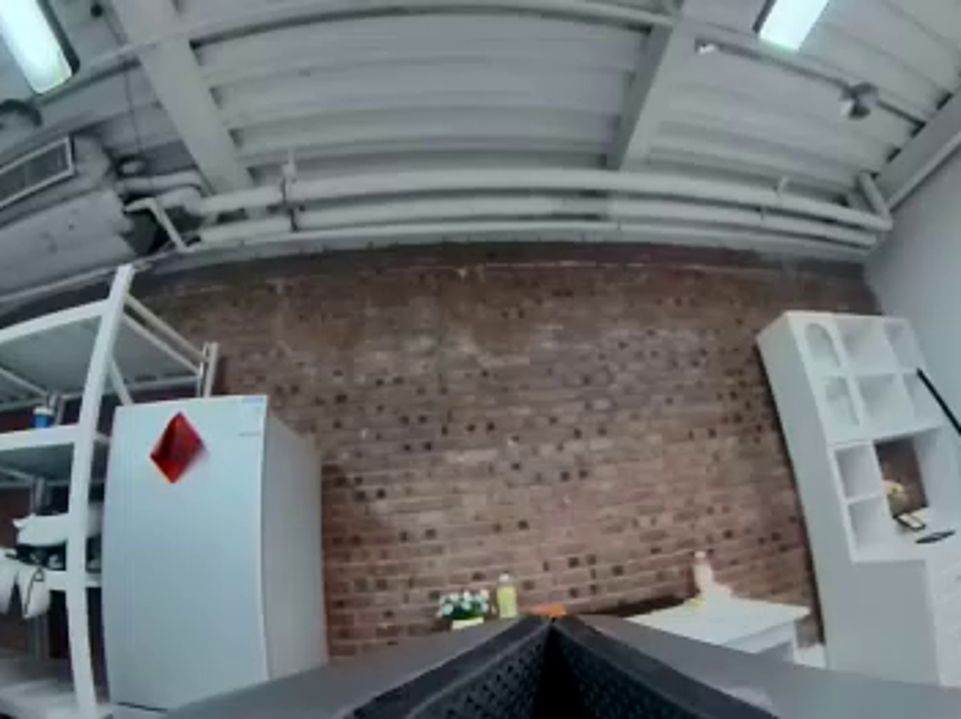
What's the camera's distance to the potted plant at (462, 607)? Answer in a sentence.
The potted plant at (462, 607) sits about 1.384 m away.
